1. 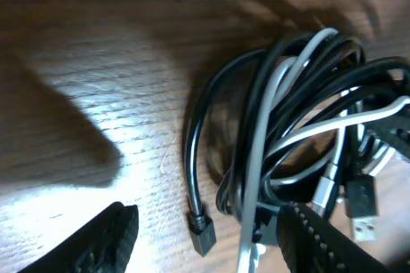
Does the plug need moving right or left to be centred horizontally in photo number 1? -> left
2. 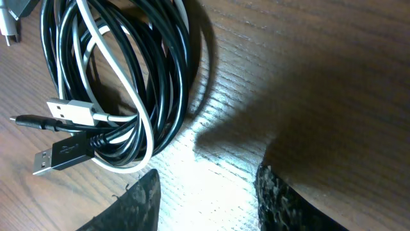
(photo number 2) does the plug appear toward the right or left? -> left
